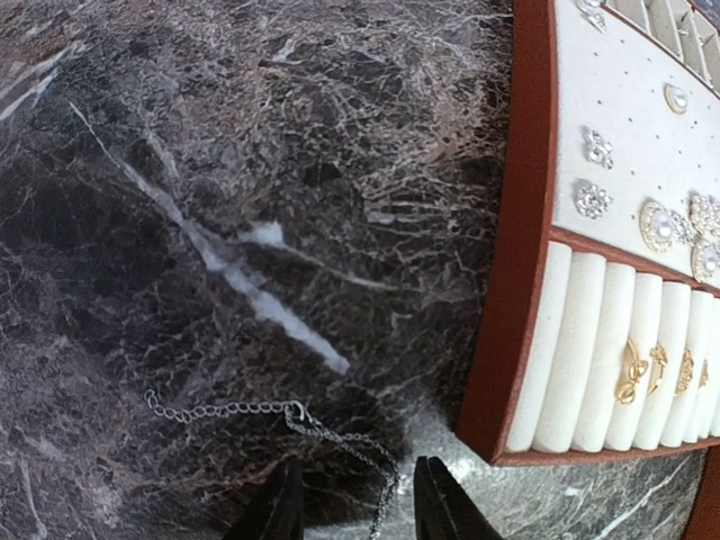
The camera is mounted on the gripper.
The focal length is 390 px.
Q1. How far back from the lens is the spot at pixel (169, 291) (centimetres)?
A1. It's 9.5 cm away.

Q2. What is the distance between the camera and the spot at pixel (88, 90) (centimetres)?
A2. It's about 9.1 cm away.

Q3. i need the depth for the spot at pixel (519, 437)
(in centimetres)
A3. The depth is 8.6 cm.

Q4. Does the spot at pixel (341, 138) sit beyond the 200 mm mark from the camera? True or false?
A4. False.

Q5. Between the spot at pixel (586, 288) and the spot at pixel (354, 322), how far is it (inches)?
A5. I get 2.5 in.

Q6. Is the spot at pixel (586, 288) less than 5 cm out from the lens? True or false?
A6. False.

